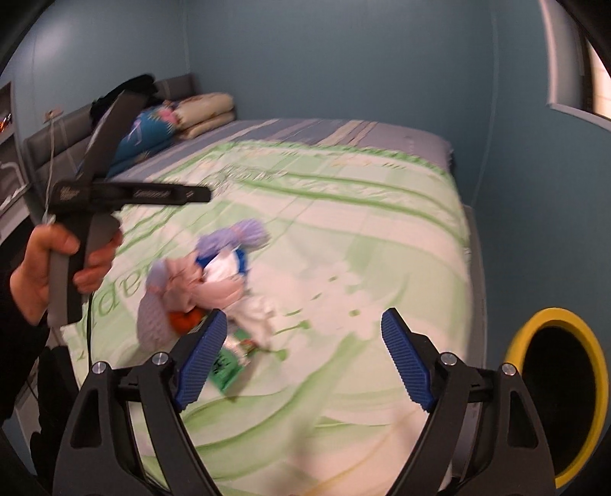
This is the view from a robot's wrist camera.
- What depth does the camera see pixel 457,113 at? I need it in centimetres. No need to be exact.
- The depth is 107 cm.
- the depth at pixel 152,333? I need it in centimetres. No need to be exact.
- About 21 cm.
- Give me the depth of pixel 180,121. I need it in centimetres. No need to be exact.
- Estimated at 133 cm.
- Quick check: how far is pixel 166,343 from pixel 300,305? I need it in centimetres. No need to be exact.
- approx 17 cm
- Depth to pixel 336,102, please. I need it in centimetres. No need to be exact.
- Around 144 cm.
